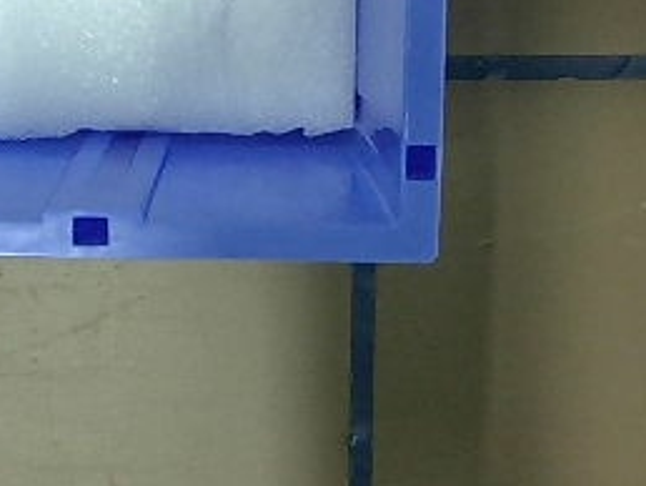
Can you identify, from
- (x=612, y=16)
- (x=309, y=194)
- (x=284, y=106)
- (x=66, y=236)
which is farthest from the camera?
(x=612, y=16)

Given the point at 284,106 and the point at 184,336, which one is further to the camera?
the point at 184,336

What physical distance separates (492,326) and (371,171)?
0.412 feet

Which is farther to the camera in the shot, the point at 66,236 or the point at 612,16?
the point at 612,16

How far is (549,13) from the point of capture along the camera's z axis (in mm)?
466

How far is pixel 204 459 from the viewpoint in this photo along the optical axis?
1.649ft

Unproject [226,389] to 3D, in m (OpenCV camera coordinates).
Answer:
(-0.041, 0.061, 0.495)

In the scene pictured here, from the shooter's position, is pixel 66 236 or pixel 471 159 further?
pixel 471 159

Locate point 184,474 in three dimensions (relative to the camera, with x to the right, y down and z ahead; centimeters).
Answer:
(-5.9, 9.8, 50.4)

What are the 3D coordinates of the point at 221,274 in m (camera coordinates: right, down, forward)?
(-0.042, 0.013, 0.482)

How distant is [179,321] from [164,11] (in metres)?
0.135

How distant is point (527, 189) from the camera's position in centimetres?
48.3

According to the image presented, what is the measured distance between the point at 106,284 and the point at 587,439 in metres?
0.213

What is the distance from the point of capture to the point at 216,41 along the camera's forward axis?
0.424 m

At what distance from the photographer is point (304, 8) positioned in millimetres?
425

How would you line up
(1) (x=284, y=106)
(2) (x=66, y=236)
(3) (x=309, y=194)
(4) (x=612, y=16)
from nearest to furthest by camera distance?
1. (2) (x=66, y=236)
2. (3) (x=309, y=194)
3. (1) (x=284, y=106)
4. (4) (x=612, y=16)

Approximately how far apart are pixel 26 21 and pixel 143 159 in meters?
0.070

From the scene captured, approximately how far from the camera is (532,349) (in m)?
0.502

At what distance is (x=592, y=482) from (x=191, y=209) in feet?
0.830

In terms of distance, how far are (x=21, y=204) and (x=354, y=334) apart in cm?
18.6

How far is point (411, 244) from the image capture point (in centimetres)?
34.0

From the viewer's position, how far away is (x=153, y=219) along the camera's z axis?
337 mm

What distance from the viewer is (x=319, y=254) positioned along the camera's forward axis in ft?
1.116
